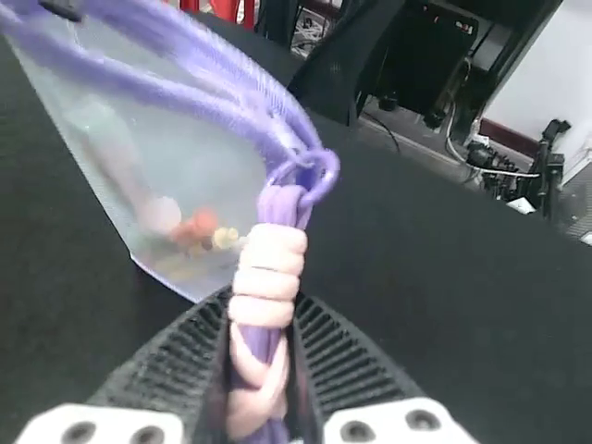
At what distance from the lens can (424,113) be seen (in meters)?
1.876

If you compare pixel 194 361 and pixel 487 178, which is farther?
pixel 487 178

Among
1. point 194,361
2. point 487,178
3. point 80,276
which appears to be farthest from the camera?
point 487,178

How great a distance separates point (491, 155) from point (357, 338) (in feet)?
6.069

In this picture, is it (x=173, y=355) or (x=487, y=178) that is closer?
(x=173, y=355)

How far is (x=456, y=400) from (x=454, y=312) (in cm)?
6.6

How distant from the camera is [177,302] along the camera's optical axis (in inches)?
11.85

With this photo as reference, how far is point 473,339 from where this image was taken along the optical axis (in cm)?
32.3

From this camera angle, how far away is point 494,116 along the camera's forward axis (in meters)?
1.803

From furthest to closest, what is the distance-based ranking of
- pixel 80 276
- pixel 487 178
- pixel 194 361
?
1. pixel 487 178
2. pixel 80 276
3. pixel 194 361

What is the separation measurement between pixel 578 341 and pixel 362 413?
1.152 ft

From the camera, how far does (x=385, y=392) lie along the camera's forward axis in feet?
0.285

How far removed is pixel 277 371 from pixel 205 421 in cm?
2.6

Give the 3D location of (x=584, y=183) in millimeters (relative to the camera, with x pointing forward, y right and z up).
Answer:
(1298, 908, 105)

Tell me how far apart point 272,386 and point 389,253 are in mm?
265

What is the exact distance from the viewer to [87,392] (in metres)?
0.261

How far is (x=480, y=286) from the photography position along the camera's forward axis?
35.1 cm

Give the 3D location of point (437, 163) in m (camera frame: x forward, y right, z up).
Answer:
(1.718, 0.603, 0.222)

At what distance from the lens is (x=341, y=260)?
0.342 m

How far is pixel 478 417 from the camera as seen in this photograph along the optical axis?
0.962 feet

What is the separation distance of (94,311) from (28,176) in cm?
13.3

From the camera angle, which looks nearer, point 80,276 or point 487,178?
point 80,276

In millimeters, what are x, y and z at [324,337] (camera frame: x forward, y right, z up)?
(104, 8, -30)
